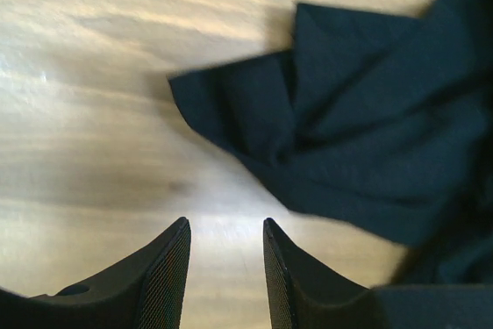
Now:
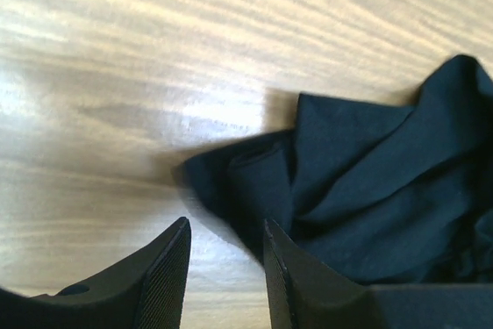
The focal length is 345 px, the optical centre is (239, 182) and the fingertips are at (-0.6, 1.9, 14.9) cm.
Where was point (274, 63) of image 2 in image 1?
out of view
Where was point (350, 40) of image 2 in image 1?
out of view
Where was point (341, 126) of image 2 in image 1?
[342, 38]
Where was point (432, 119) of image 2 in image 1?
[444, 32]
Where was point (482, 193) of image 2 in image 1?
out of view
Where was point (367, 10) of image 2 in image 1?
out of view
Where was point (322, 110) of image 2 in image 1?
[321, 21]
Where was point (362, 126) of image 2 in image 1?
[365, 38]
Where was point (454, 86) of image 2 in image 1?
out of view
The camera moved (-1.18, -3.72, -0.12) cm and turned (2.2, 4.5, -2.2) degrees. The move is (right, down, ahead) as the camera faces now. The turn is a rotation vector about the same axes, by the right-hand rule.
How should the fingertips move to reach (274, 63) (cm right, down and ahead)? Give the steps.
In image 1: out of view, so can't triangulate
Depth ≈ 17.8 cm
Right of the camera = (x − centre x) × depth ÷ focal length = (274 − 239) × 17.8 ÷ 345 = 1.8 cm
Down from the camera = (y − centre y) × depth ÷ focal length = (63 − 182) × 17.8 ÷ 345 = -6.1 cm
Offset = (right, down, depth) − fingertips = (1.8, -6.1, 17.8) − (-0.6, 1.9, 14.9) = (2.4, -8.0, 2.9) cm
Between the fingers? no
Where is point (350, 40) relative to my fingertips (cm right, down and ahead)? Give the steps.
In image 1: out of view, so can't triangulate
Depth ≈ 19.3 cm
Right of the camera = (x − centre x) × depth ÷ focal length = (350 − 239) × 19.3 ÷ 345 = 6.2 cm
Down from the camera = (y − centre y) × depth ÷ focal length = (40 − 182) × 19.3 ÷ 345 = -7.9 cm
Offset = (right, down, depth) − fingertips = (6.2, -7.9, 19.3) − (-0.6, 1.9, 14.9) = (6.8, -9.8, 4.4) cm
Between the fingers? no
